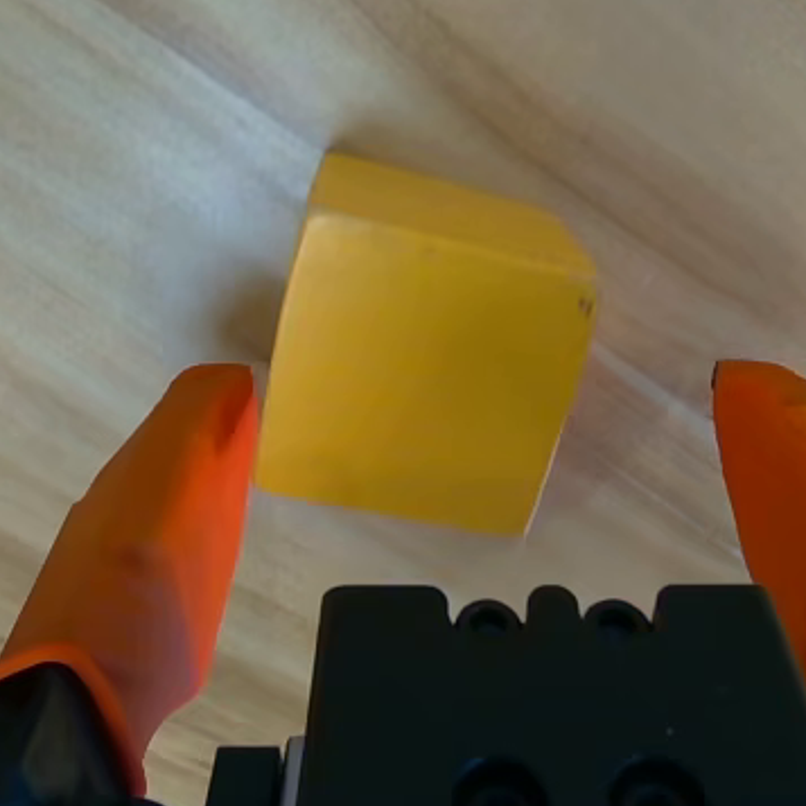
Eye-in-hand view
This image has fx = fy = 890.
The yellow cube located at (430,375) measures 0.04 metres across.
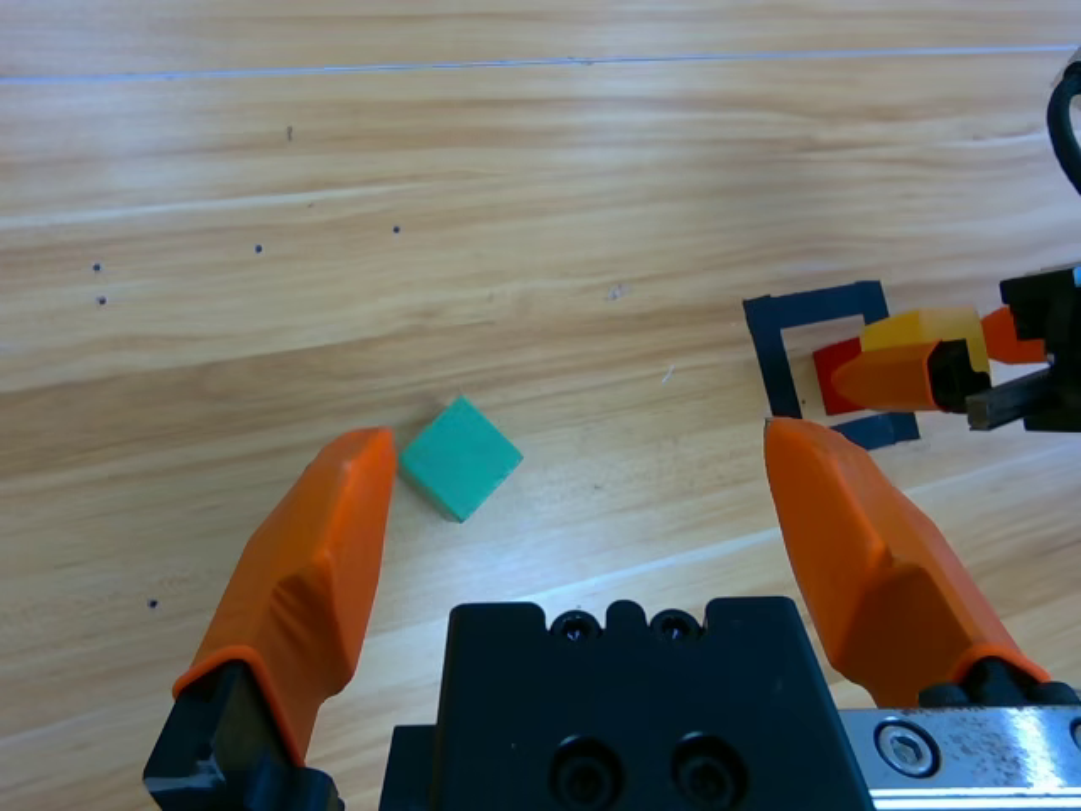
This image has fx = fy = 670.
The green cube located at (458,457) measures 0.04 metres across.
